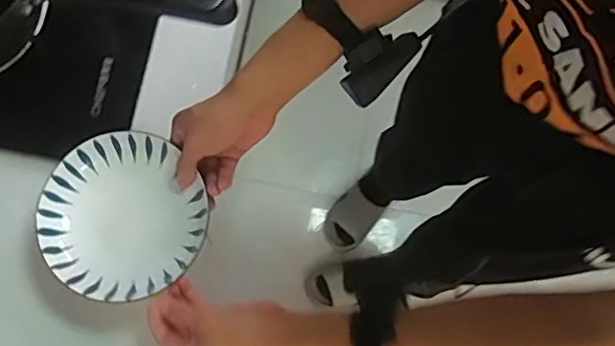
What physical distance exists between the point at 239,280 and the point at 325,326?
865mm

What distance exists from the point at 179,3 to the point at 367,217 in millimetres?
1053

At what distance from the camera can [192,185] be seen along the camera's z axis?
0.590 meters

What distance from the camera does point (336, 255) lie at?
1.422 metres

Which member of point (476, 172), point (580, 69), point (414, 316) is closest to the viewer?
point (580, 69)

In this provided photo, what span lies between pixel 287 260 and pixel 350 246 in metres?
0.159

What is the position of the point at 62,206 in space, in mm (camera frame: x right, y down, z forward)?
(-253, 35, 590)

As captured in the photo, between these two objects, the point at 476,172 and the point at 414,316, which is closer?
the point at 414,316

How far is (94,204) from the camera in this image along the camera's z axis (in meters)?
0.602

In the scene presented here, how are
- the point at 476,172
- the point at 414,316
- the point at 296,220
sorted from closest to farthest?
the point at 414,316
the point at 476,172
the point at 296,220

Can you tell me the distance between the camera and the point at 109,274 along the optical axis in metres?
0.578

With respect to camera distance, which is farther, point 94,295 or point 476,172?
point 476,172

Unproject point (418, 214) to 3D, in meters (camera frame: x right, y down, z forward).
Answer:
(0.268, 0.104, 1.466)

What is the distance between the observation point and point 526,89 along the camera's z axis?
0.472m

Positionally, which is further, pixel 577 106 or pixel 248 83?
pixel 248 83

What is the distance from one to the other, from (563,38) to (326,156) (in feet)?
3.540

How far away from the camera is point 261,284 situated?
1.362 m

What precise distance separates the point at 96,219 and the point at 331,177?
92.2 centimetres

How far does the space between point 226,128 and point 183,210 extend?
11.5 cm

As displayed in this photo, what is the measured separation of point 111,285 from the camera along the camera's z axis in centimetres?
57.4

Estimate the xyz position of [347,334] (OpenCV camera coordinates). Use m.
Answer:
(0.033, 0.135, 0.490)

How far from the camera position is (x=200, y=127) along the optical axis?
53.4 cm

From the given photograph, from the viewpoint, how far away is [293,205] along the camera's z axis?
1.447 meters
